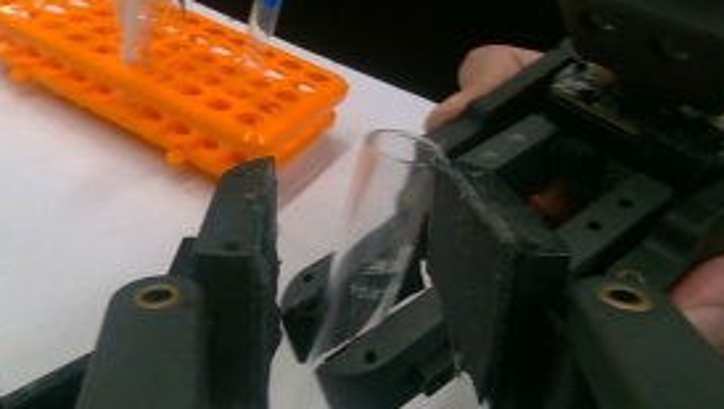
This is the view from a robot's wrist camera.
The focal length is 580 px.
[request] I'm trying to tell which is farther from the camera, the point at [648, 241] or the point at [19, 62].
[reply] point at [19, 62]
[request] Need depth of the point at [616, 17] from the camera. [cm] Round it. Digits only.
[reply] 14
[request] The point at [339, 394] closer than the point at [257, 80]? Answer yes or no.
[reply] Yes.
[request] Distance of the point at [706, 83] from the lens (cm)? Round it. Digits only.
[reply] 14
